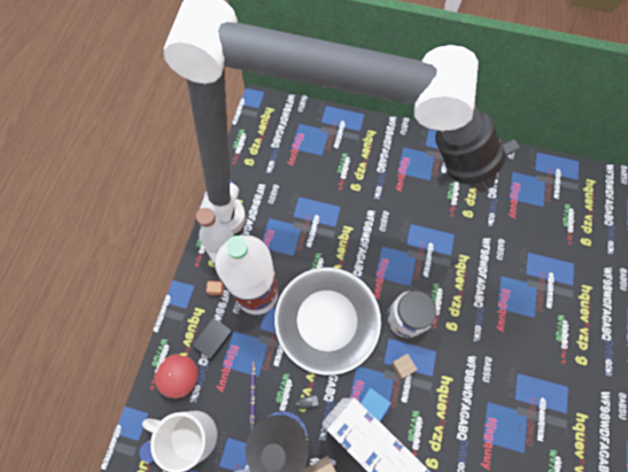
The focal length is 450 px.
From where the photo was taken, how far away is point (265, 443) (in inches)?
22.97

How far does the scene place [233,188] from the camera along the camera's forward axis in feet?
2.918

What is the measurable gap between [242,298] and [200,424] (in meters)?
0.217

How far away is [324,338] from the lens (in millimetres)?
905

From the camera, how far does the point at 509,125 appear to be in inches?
40.34

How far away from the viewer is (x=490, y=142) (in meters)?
0.533

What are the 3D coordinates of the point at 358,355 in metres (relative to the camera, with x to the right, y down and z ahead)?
(0.087, 0.233, 0.885)

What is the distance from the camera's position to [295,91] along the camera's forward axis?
109.7 centimetres

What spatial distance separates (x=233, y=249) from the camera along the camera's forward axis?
64.1cm

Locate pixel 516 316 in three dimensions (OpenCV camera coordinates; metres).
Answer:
(0.413, 0.164, 0.934)

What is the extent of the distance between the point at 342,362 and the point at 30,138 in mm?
1904

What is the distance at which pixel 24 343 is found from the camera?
1.707 m

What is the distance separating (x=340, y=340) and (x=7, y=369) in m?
1.468

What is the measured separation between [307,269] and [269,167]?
26.1 centimetres

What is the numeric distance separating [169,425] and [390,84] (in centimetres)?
68.7

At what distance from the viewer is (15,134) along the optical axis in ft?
6.615

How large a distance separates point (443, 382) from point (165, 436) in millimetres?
528

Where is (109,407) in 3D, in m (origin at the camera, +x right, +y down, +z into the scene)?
(-0.752, 0.629, 1.640)
